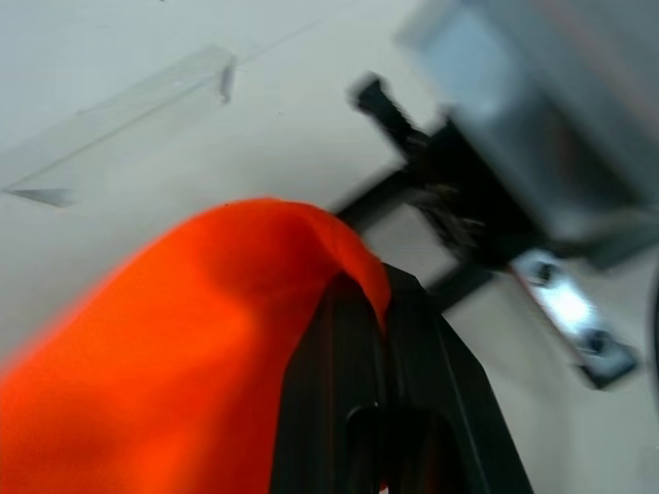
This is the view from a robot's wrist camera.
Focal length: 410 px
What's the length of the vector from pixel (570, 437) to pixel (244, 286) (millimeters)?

153 millimeters

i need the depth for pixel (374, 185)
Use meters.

0.148 meters

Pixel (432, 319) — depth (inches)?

2.7 inches

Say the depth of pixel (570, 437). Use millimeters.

166 millimeters

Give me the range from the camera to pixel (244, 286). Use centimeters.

10.3 centimeters

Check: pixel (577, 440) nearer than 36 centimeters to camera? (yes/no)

yes

